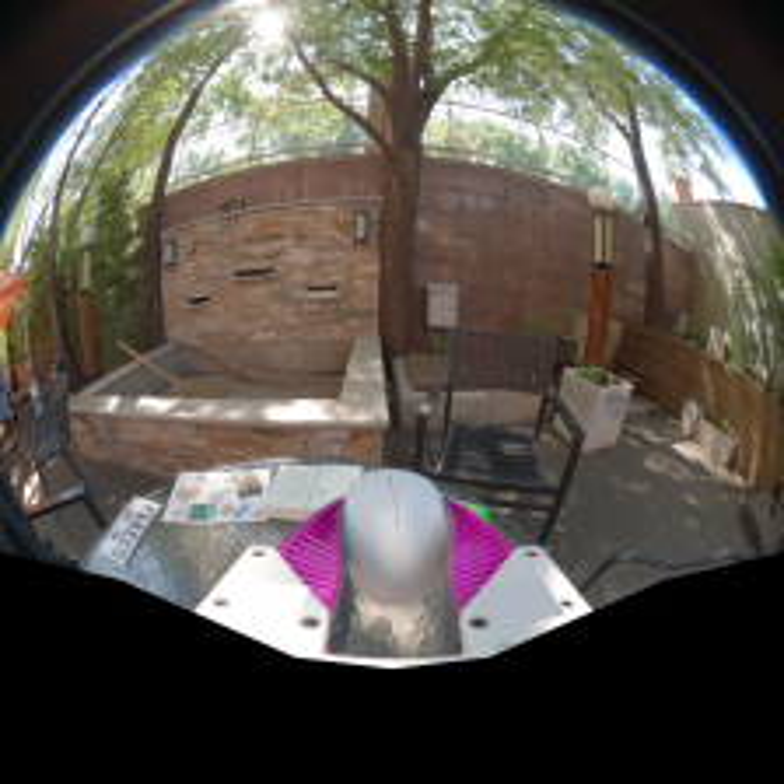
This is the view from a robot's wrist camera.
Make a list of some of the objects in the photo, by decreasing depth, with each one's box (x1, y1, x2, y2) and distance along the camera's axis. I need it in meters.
gray electrical box: [427, 284, 458, 329], 3.076 m
wall lamp: [354, 210, 371, 242], 2.603 m
tree: [144, 42, 234, 350], 2.426 m
white planter box: [553, 368, 634, 452], 1.776 m
outdoor lamp post: [584, 189, 612, 364], 1.701 m
black metal chair: [413, 329, 584, 542], 1.172 m
open book: [262, 466, 364, 522], 0.479 m

